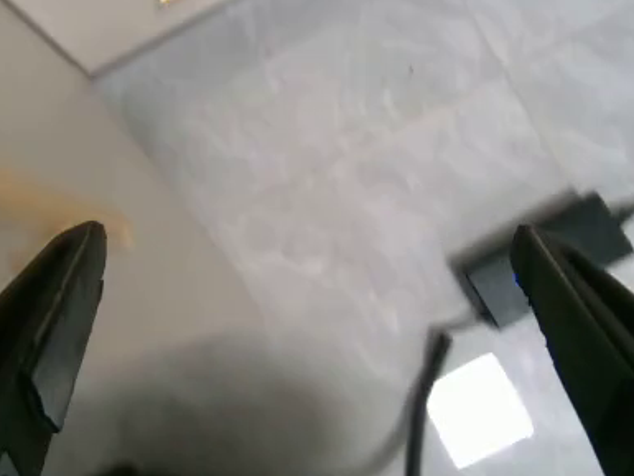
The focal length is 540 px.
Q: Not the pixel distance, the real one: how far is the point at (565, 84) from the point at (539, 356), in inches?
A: approx. 14.2 inches
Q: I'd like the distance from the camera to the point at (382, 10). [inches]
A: approx. 29.0 inches
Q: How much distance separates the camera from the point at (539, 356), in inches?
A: approx. 28.9 inches
